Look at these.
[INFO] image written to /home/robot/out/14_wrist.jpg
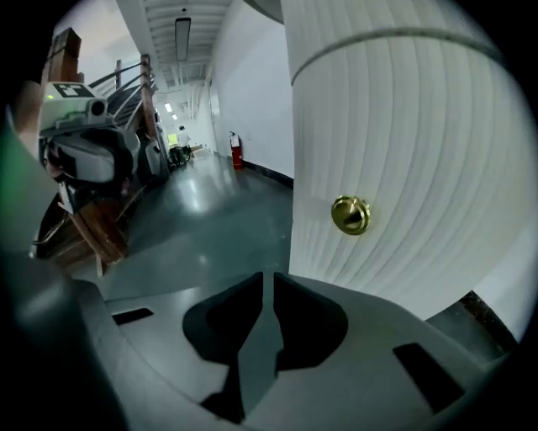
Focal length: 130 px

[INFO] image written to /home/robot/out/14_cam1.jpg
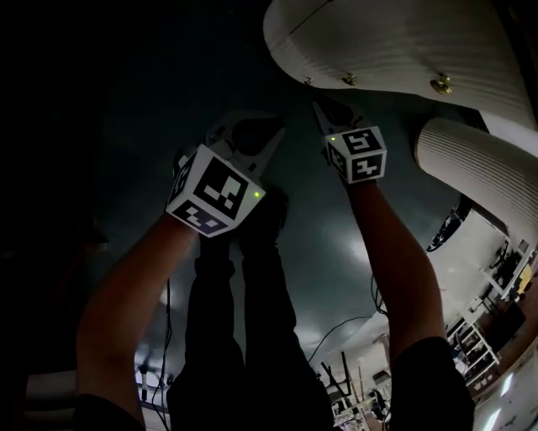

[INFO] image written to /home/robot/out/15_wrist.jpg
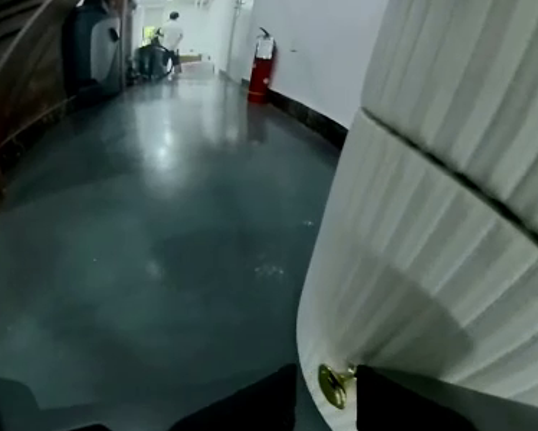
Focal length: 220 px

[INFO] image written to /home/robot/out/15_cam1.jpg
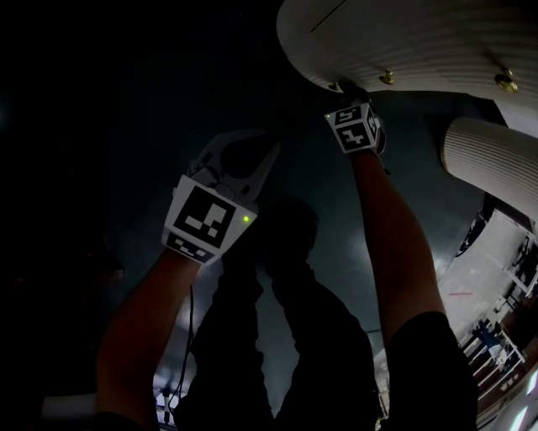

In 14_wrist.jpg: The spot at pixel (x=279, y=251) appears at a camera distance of 19.5 inches.
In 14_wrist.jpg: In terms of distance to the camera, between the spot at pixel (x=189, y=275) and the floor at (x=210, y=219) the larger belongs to the floor at (x=210, y=219).
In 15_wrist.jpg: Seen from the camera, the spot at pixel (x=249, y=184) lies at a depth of 22.3 inches.
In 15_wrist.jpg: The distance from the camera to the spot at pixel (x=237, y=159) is 27.3 inches.
